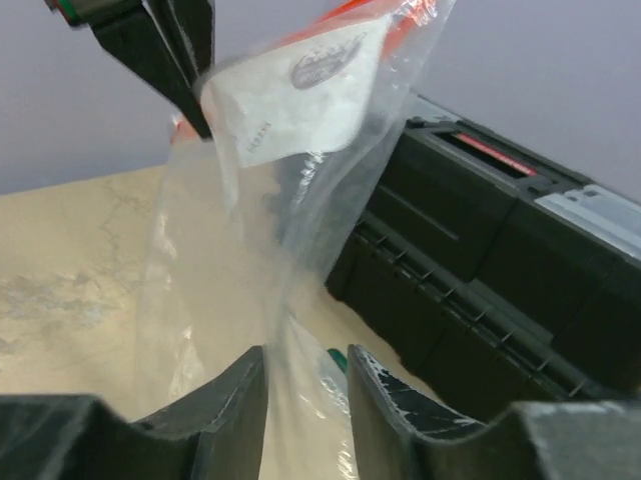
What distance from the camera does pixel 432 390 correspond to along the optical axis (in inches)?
16.53

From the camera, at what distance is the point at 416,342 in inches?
16.38

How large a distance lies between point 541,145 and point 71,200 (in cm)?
65.6

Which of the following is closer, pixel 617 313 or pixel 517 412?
pixel 517 412

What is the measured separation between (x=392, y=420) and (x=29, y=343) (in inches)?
14.70

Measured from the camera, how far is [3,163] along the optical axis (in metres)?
0.502

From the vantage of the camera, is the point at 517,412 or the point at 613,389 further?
the point at 613,389

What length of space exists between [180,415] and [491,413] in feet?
1.162

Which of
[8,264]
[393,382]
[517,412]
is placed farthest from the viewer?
[8,264]

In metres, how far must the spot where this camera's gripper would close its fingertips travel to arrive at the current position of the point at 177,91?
0.142

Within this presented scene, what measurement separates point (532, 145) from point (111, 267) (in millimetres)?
604

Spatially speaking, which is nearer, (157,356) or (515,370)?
(515,370)

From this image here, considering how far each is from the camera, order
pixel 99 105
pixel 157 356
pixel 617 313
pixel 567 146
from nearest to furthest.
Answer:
pixel 617 313
pixel 157 356
pixel 99 105
pixel 567 146

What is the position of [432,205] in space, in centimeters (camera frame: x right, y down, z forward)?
(9.7, -3.0, 38.0)

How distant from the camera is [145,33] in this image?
0.186 metres

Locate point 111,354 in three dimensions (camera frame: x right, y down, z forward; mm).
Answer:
(-176, 97, 360)

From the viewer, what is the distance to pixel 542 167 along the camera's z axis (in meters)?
0.425

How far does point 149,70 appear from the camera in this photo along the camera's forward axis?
197 mm

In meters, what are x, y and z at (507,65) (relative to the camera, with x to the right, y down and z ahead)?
(0.278, -0.261, 0.652)

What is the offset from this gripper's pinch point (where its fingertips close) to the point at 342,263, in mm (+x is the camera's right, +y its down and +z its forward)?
(28, -12, 324)

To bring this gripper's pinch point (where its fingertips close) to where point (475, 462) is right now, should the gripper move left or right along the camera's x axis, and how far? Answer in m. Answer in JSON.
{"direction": "right", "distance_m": 0.019}

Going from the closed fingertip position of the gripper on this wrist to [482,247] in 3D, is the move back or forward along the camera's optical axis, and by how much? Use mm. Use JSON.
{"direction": "forward", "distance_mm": 201}

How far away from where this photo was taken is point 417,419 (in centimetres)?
7.6

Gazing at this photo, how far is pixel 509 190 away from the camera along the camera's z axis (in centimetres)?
33.7

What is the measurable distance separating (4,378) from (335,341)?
0.282 m

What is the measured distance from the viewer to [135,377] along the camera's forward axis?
348mm

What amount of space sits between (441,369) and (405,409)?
0.346 metres
